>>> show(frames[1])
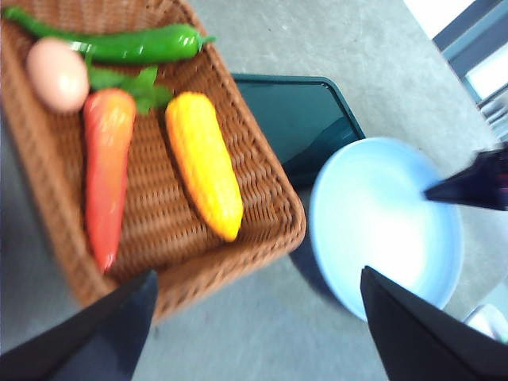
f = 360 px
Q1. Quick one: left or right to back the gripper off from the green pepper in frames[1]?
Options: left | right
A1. right

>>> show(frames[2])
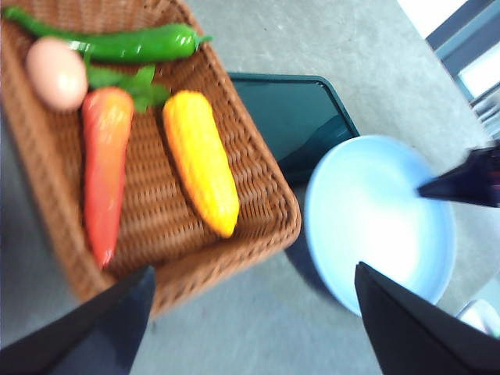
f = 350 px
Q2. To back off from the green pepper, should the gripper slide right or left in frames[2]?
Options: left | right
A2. right

